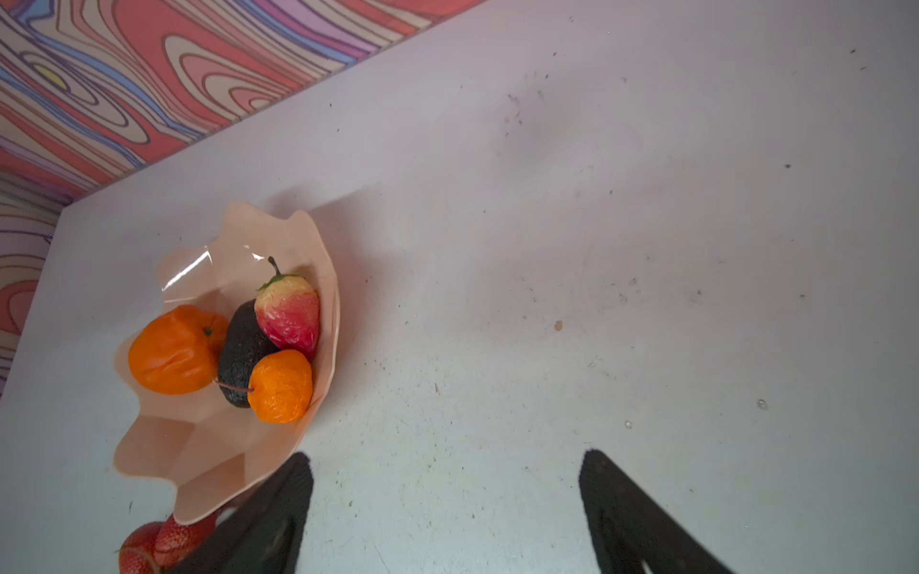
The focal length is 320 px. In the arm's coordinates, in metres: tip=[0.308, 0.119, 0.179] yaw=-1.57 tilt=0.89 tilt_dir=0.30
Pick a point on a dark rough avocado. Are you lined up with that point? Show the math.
Dark rough avocado: pixel (247, 345)
Going straight down, the gripper lands at: (513, 438)
Gap right in the picture ~ -0.222 m
Gap up in the picture ~ 0.072 m
Picture right, in the arm's axes = (cos(yaw), sin(yaw)) = (cos(-1.57), sin(-1.57)) = (0.001, -1.000)
Picture up, in the arm's axes = (-sin(yaw), cos(yaw)) = (1.000, 0.001)
Move = gap right * picture right + gap up * picture up = -0.222 * (0.001, -1.000) + 0.072 * (1.000, 0.001) = (0.072, 0.222) m
New position = tip + move = (0.308, 0.119) + (0.072, 0.222) = (0.380, 0.341) m
Length of the move = sqrt(0.072**2 + 0.222**2) = 0.233 m
Lined up (within 0.02 m)? 0.233 >= 0.02, so no
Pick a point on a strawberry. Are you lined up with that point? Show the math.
Strawberry: pixel (180, 539)
Going straight down, the gripper lands at: (513, 438)
Gap right in the picture ~ -0.245 m
Gap up in the picture ~ -0.065 m
Picture right, in the arm's axes = (cos(yaw), sin(yaw)) = (cos(-1.57), sin(-1.57)) = (0.001, -1.000)
Picture up, in the arm's axes = (-sin(yaw), cos(yaw)) = (1.000, 0.001)
Move = gap right * picture right + gap up * picture up = -0.245 * (0.001, -1.000) + (-0.065) * (1.000, 0.001) = (-0.065, 0.245) m
New position = tip + move = (0.308, 0.119) + (-0.065, 0.245) = (0.243, 0.364) m
Length of the move = sqrt((-0.065)**2 + 0.245**2) = 0.253 m
Lined up (within 0.02 m)? 0.253 >= 0.02, so no
